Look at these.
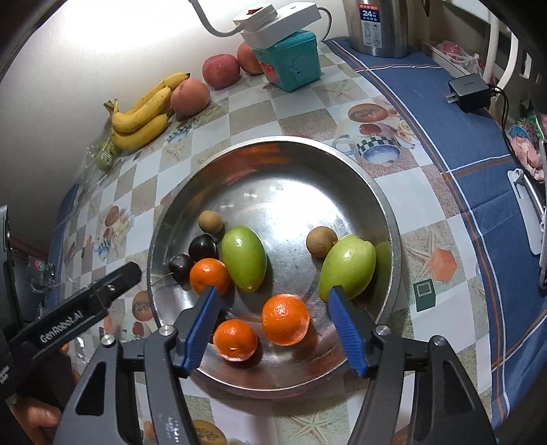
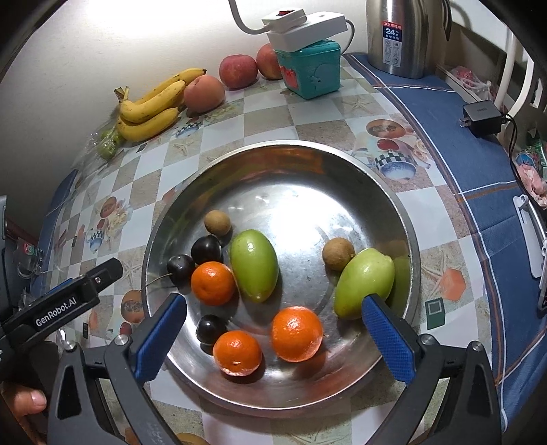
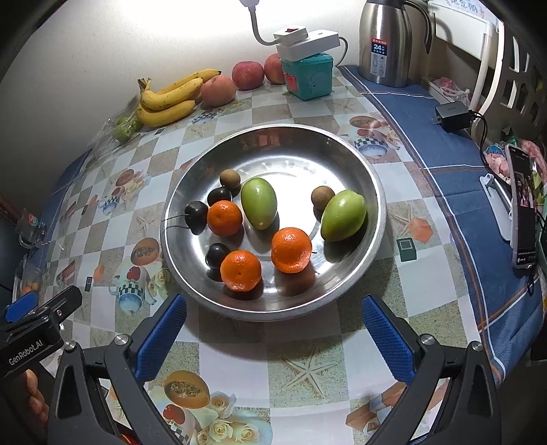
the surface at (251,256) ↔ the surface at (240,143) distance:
164 mm
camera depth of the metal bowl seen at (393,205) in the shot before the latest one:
142 mm
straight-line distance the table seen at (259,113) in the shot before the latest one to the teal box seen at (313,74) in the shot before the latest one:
100 mm
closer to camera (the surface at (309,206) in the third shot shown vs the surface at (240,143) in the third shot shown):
The surface at (309,206) in the third shot shown
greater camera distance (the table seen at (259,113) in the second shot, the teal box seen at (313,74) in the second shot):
The table
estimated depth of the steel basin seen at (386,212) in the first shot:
140 mm
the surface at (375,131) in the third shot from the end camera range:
198 mm
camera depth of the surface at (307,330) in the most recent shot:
170 mm
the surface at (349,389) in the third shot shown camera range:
134 mm
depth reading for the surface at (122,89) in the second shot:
286 mm
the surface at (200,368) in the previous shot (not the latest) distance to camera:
140 mm
